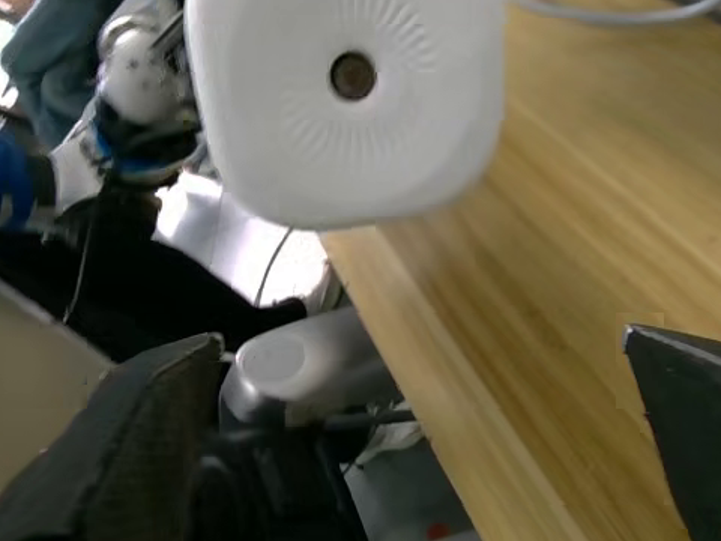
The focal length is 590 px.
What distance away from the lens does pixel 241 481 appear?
0.425 m

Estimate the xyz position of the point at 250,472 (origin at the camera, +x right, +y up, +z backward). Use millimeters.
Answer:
(-82, -151, -436)

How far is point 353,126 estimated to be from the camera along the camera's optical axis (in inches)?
3.93

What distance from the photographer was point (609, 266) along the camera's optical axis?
32.5cm

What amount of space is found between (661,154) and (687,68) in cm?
5.5

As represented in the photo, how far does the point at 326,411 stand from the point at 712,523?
0.472 m

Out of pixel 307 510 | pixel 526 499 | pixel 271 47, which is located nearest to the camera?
pixel 271 47

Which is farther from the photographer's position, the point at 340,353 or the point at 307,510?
the point at 340,353

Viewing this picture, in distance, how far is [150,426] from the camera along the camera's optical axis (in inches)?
2.91

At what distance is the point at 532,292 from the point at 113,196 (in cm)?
26.6

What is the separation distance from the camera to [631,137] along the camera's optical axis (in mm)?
339

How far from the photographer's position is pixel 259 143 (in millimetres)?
98

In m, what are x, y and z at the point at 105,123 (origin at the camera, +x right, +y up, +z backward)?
(-0.146, 0.084, -0.340)

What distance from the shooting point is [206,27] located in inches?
3.62

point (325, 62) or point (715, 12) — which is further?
point (715, 12)

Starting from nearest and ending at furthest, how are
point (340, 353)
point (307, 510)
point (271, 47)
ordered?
point (271, 47)
point (307, 510)
point (340, 353)

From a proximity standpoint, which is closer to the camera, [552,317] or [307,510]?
[552,317]

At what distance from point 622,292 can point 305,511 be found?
0.274 m

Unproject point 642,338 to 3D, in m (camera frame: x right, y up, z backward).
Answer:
(0.048, -0.012, -0.098)

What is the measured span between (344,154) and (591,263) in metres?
0.268

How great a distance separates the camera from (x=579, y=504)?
29.8 centimetres

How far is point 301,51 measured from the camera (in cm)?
9.5
